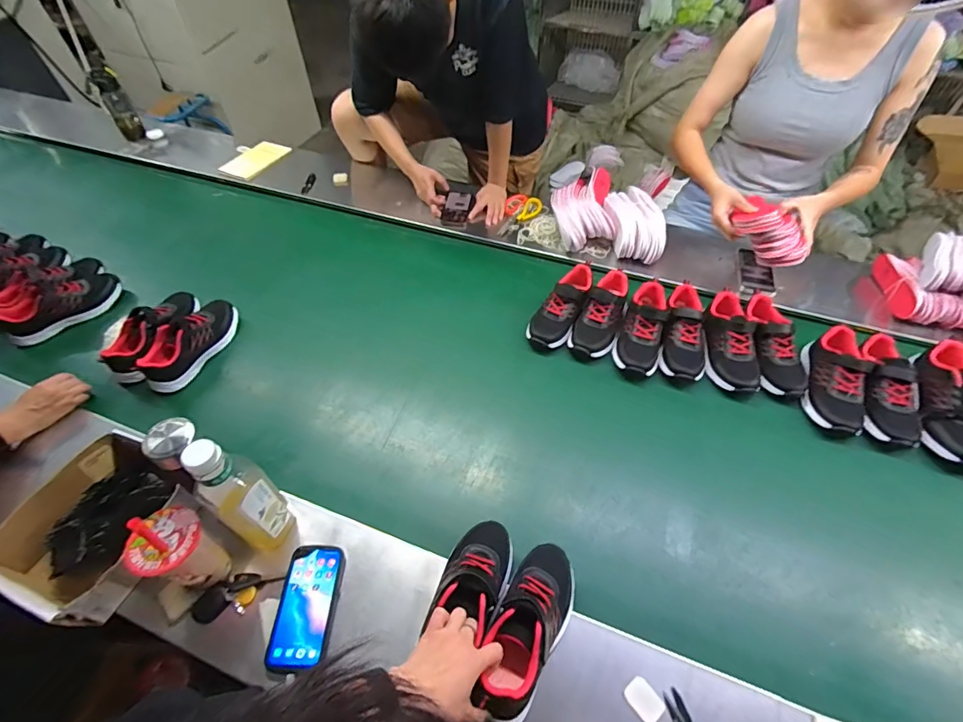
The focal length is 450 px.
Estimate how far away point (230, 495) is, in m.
0.62
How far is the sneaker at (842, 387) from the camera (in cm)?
86.7
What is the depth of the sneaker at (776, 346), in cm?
90.9
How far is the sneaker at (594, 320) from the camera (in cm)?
98.7
